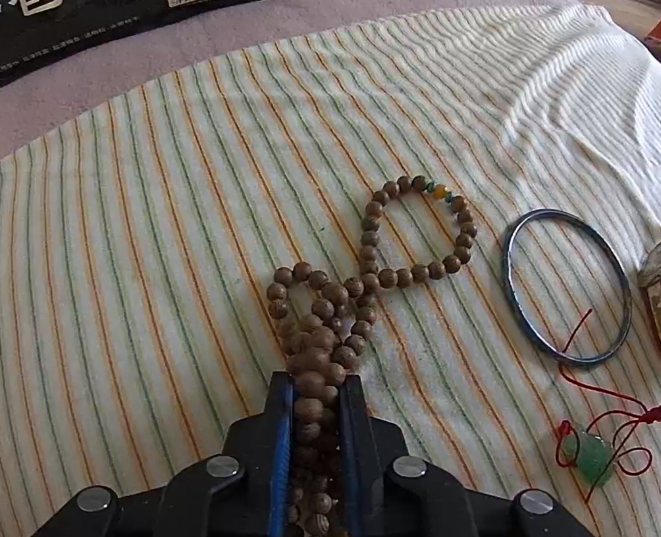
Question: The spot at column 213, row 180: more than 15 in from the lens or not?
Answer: No

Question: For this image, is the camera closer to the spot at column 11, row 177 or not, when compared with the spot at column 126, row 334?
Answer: No

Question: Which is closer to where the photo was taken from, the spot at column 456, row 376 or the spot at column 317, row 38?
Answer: The spot at column 456, row 376

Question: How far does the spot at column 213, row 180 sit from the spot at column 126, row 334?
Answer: About 2.8 in

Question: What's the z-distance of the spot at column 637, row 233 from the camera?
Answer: About 6.8 in

